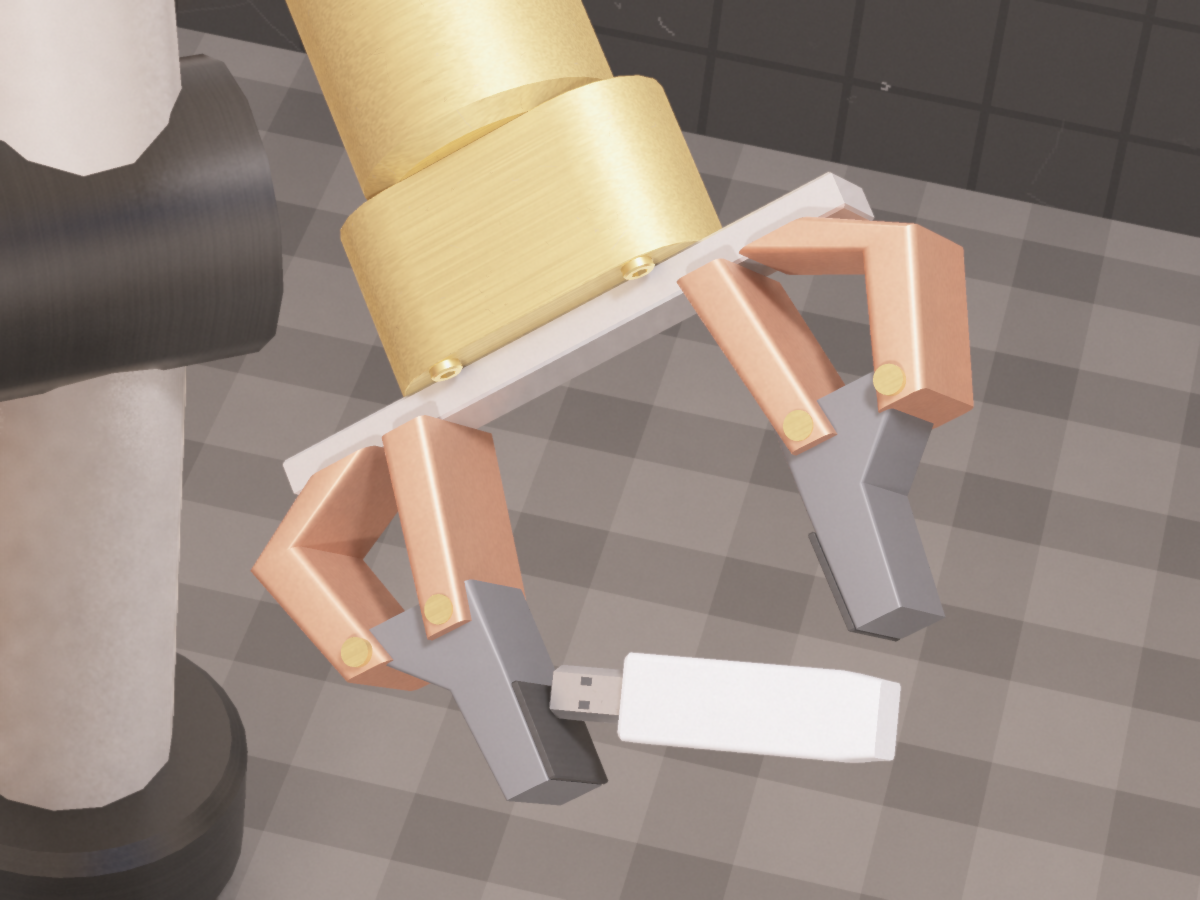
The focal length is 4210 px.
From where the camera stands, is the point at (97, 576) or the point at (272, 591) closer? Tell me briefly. The point at (272, 591) is in front.
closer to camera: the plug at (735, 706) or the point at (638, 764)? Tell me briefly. That would be the plug at (735, 706).
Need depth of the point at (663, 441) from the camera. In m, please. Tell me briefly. Roughly 1.162 m from the viewpoint.
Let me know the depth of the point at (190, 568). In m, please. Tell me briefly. Roughly 1.103 m from the viewpoint.
